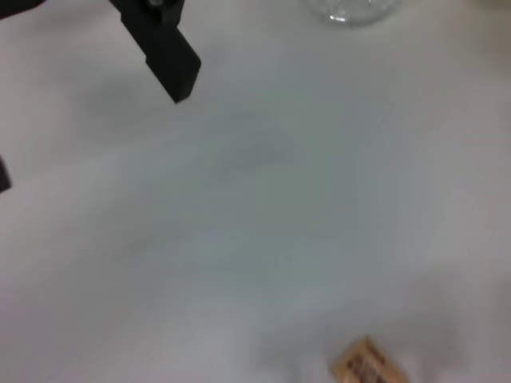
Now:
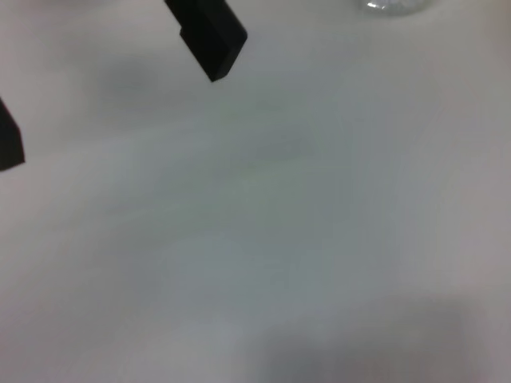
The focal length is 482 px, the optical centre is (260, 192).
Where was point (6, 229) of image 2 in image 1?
[7, 245]
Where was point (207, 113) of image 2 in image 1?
[183, 130]
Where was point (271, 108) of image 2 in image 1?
[241, 122]
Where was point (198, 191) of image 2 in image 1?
[178, 202]
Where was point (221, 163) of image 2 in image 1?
[198, 175]
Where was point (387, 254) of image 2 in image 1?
[349, 250]
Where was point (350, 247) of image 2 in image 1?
[316, 246]
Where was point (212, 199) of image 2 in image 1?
[191, 209]
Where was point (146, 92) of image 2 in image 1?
[127, 113]
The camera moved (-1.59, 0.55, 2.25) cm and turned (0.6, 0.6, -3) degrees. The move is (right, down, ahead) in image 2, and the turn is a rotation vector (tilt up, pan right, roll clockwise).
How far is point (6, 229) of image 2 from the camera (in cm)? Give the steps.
Match in image 1: (7, 245)
Lens distortion: small
Without the rotation = (7, 245) rotated by (-0.6, -0.6, 3) degrees = (-2, 237)
Disparity in x = -2 - 6 = -8 px, too small to triangulate
Estimated depth ≈ 21.7 cm
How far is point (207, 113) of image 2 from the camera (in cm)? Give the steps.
Match in image 1: (183, 130)
Lens distortion: small
Without the rotation = (183, 130) rotated by (-0.6, -0.6, 3) degrees = (181, 131)
Disparity in x = 181 - 207 = -26 px
Pixels from centre = 181 - 260 = -79 px
Depth = (focal length · move right - pixels from centre · move ahead) / disparity = (482 · (-1.59) - (-79) · 2.25) / (-26) = (-766.38 - (-177.75)) / (-26) = -588.63 / (-26) = 22.6 cm
